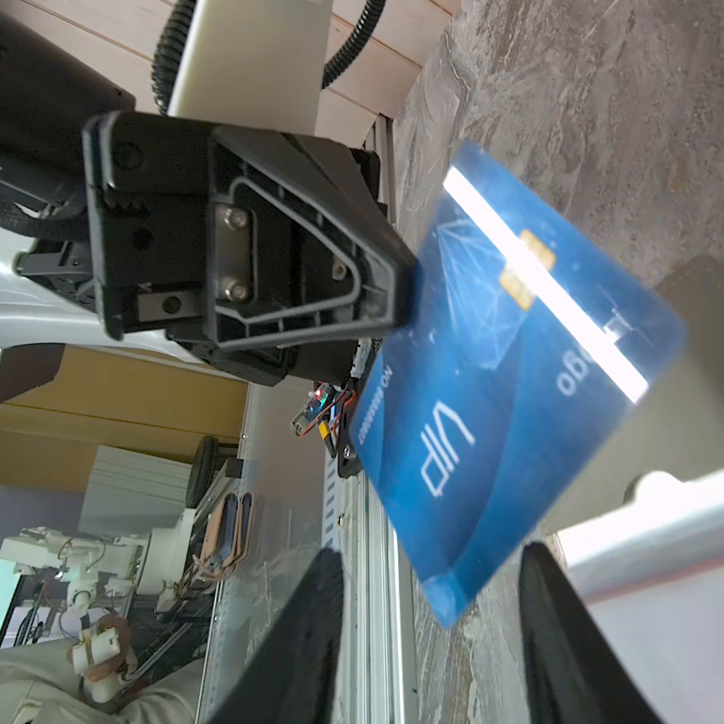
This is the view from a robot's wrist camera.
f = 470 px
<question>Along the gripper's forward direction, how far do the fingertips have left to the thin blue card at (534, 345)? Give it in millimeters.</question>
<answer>Approx. 10 mm.</answer>
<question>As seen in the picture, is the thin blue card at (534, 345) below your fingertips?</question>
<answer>No.</answer>
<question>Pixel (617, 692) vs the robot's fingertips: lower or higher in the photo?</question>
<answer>Pixel (617, 692) is lower in the photo.</answer>
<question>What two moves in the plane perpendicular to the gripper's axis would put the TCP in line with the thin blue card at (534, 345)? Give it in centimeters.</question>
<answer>Shift 2.0 cm to the right and 4.4 cm up.</answer>
